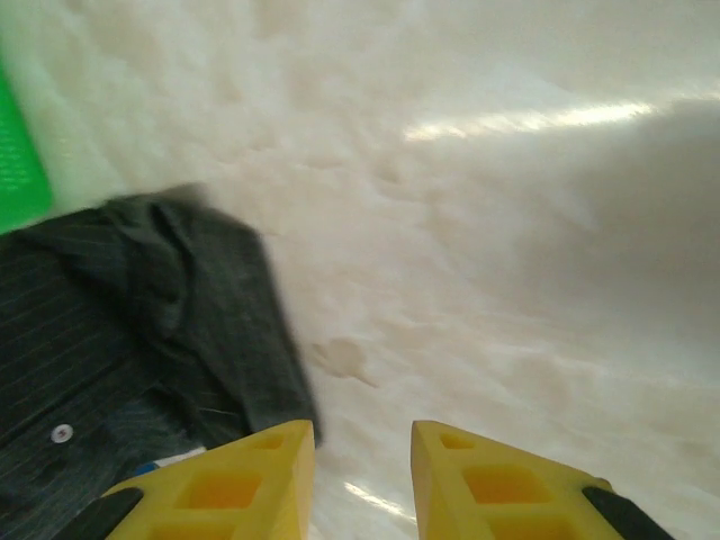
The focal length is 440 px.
What's the range from the camera to pixel (3,127)? A rough figure will do.
0.39 m
How far away from the viewer does pixel (107,172) sit? A rough figure will do.
0.33 m
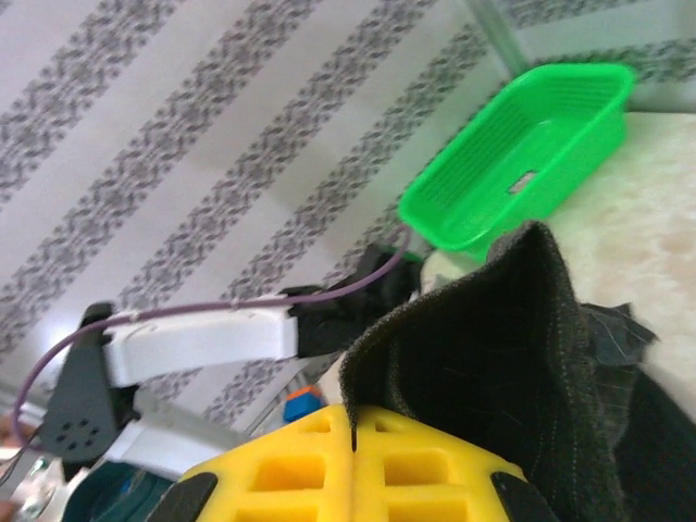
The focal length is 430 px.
What's the range from the camera to pixel (584,103)? A rough figure will do.
0.73 m
How far away from the viewer does pixel (162,358) sit? A rough figure will do.
0.41 m
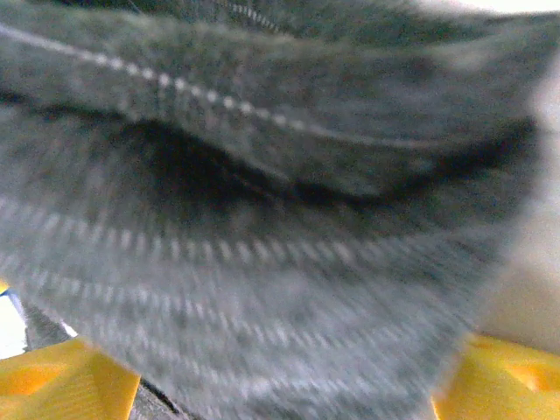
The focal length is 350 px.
What's the range from the camera to pixel (87,347)? A rough figure will do.
0.08 m
How far away from the viewer does pixel (345,351) sit? A rough figure will do.
0.07 m
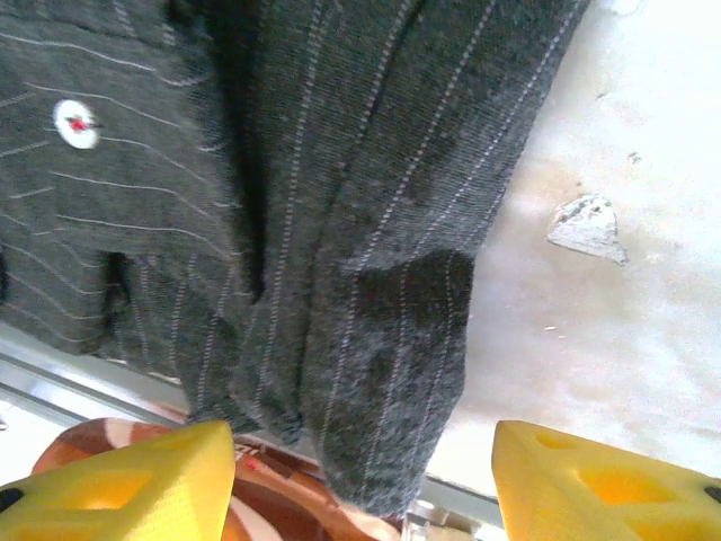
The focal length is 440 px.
What's the range from the camera to pixel (21,505)? A rough figure will do.
0.06 m
How far away from the viewer does pixel (183,167) sit? A rough figure will do.
0.10 m
